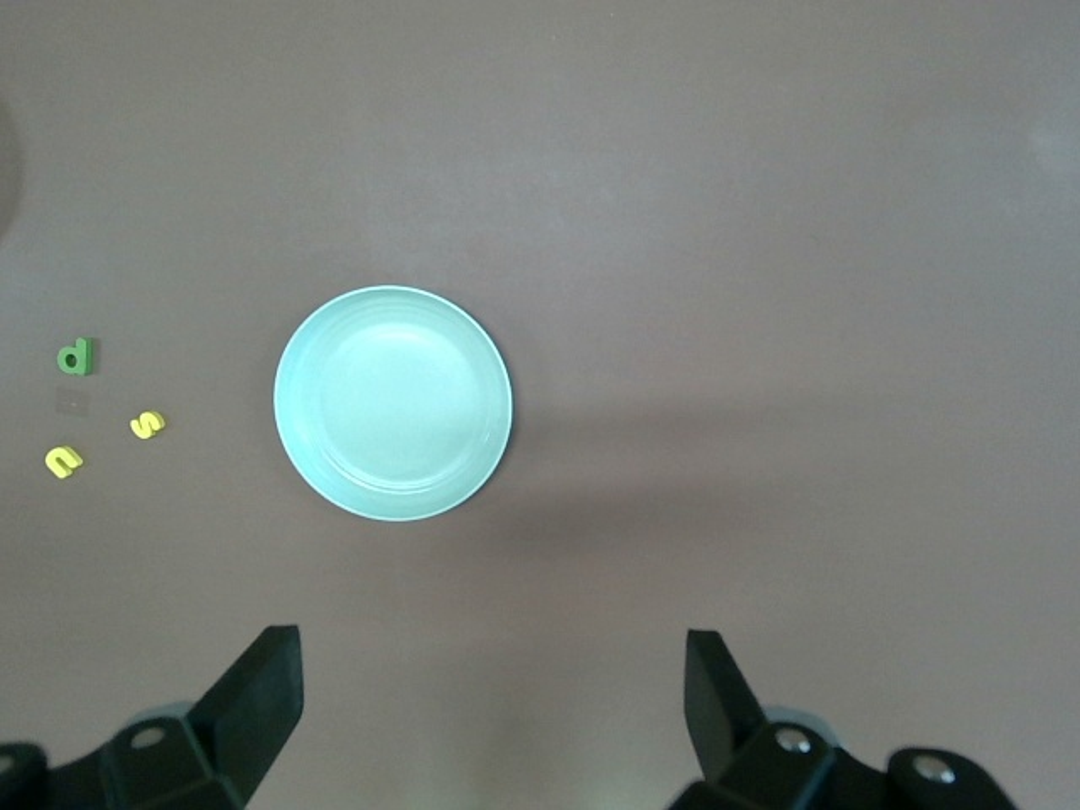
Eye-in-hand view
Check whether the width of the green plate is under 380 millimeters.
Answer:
Yes.
